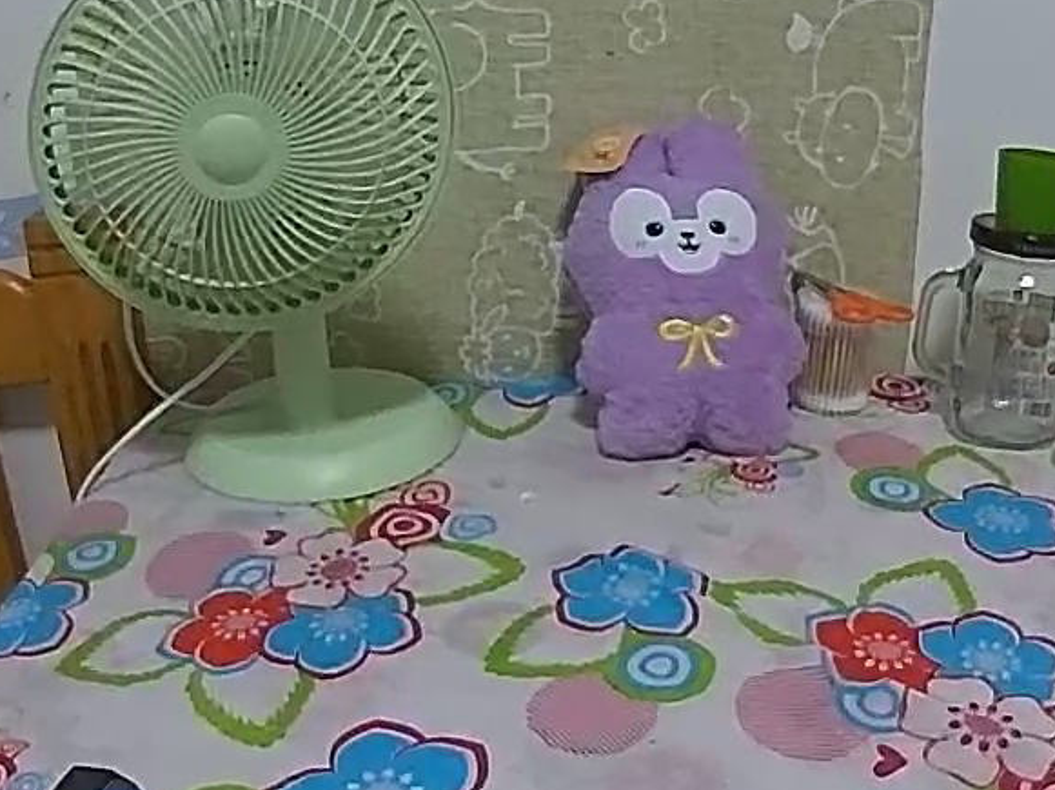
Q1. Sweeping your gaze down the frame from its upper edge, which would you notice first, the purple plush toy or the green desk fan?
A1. the green desk fan

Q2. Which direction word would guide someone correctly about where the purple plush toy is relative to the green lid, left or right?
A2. left

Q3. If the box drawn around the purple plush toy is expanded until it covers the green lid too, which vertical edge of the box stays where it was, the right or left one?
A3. left

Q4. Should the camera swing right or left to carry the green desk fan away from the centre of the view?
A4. right

